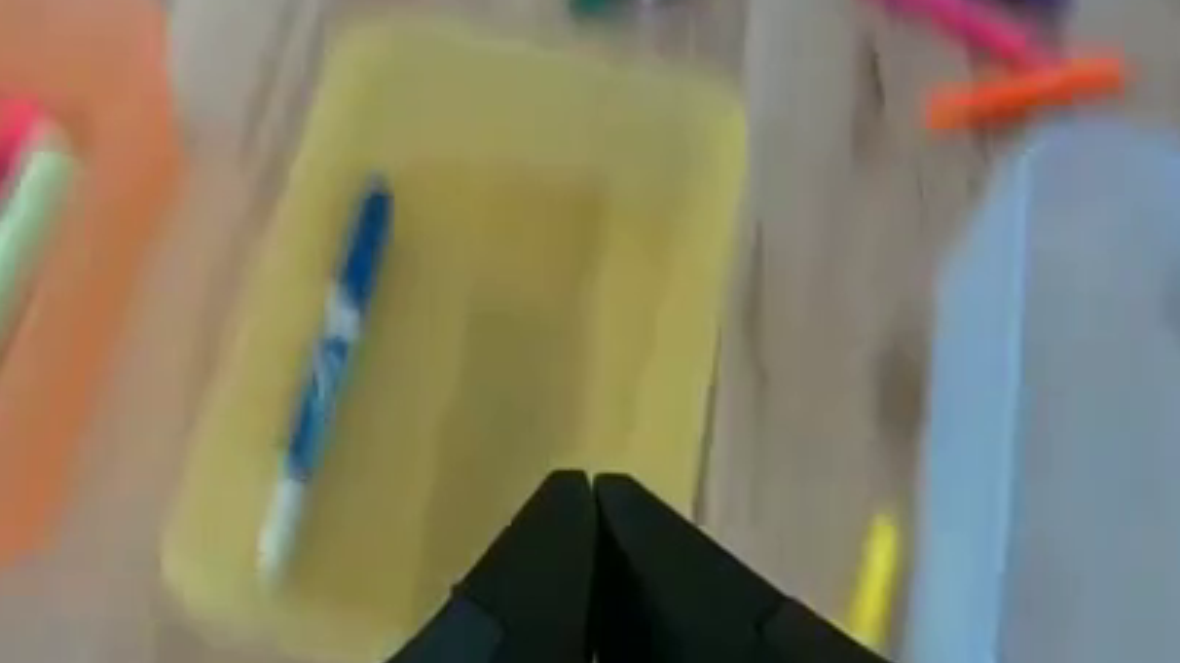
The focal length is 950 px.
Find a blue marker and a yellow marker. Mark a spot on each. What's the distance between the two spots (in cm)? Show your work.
Blue marker: pixel (346, 308), depth: about 30.8 cm
Yellow marker: pixel (871, 603), depth: about 29.2 cm
Gap across the image: about 18.9 cm
Depth gap = 30.8 - 29.2 = 1.6 cm
Total distance = sqrt(gap across the image^2 + depth gap^2) = sqrt(18.9^2 + 1.6^2) = 19.0 cm
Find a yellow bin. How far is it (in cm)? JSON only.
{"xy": [559, 156], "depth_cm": 33.6}
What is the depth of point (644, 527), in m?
0.09
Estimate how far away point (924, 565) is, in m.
0.28
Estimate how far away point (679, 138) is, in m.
0.31
